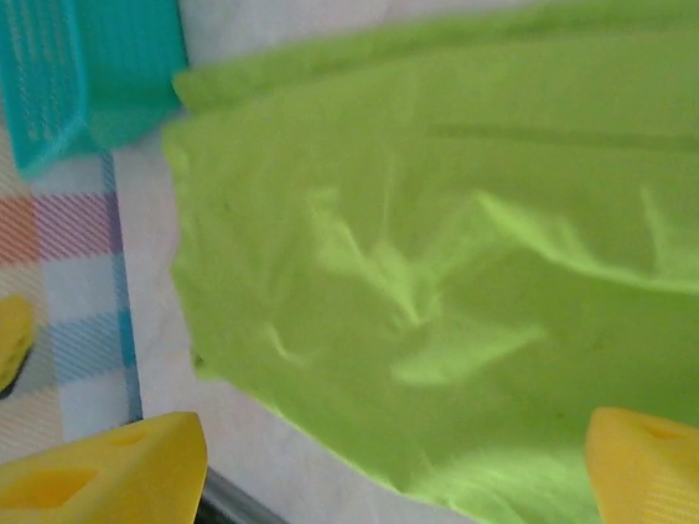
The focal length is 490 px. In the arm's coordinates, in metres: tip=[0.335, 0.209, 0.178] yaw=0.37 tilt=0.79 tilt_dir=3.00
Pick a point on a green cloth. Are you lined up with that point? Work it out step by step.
Green cloth: at (491, 252)
Spot straight below the gripper: (617, 311)
Offset right in the picture ≈ -0.056 m
Offset up in the picture ≈ 0.021 m
Picture right, in the arm's axes = (cos(yaw), sin(yaw)) = (cos(0.37), sin(0.37)) = (0.932, 0.362)
Picture up, in the arm's axes = (-sin(yaw), cos(yaw)) = (-0.362, 0.932)
Move = offset right · picture right + offset up · picture up = -0.056 · (0.932, 0.362) + 0.021 · (-0.362, 0.932) = (-0.060, -0.001) m
Target = tip + move = (0.335, 0.209) + (-0.060, -0.001) = (0.275, 0.208) m
Distance to move = √((-0.060)² + (-0.001)²) = 0.060 m
Lined up (within 0.02 m)? 0.060 ≥ 0.02, so no
